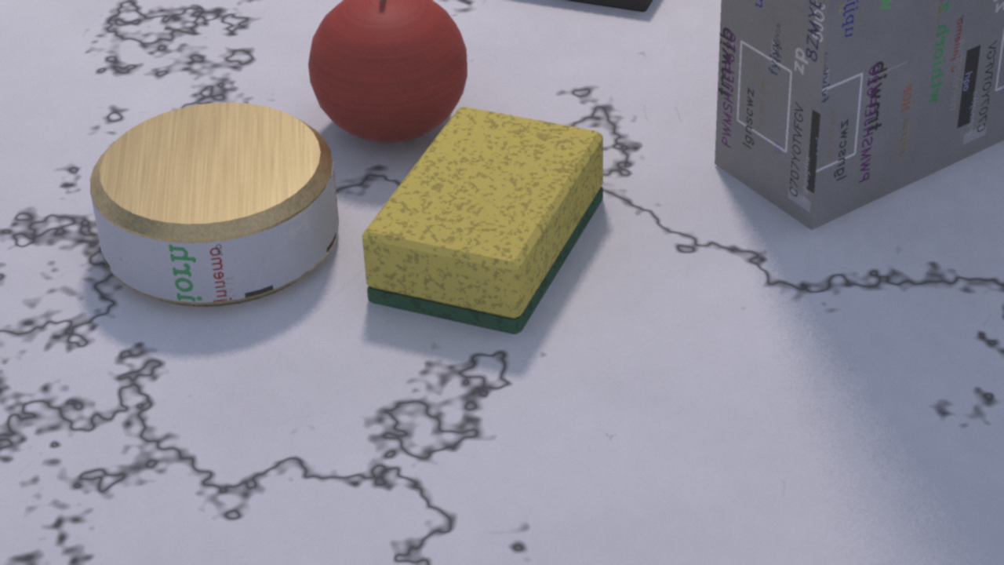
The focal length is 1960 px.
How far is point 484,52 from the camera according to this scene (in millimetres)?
808

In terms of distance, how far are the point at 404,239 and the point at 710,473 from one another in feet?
0.432

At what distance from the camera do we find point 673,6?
0.834 metres

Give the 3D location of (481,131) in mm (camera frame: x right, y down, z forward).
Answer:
(-7, -54, 704)

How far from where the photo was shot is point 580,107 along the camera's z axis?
2.530 feet

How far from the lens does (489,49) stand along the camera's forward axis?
80.9 cm

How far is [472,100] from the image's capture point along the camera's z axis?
0.778 m

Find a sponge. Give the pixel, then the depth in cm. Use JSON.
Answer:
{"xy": [485, 220], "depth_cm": 66.0}

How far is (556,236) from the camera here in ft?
2.208

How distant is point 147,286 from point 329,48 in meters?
0.118

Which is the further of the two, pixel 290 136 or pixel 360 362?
pixel 290 136

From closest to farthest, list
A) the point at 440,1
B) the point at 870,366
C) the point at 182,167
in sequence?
1. the point at 870,366
2. the point at 182,167
3. the point at 440,1

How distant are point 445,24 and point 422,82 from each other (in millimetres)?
26

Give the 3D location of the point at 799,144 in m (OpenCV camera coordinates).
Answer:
(0.104, -0.048, 0.686)

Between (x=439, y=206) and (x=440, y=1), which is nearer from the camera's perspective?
(x=439, y=206)

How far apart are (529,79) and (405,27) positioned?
83 millimetres

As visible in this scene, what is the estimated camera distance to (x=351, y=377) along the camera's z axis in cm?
64.3

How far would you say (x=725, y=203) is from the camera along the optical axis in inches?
28.16
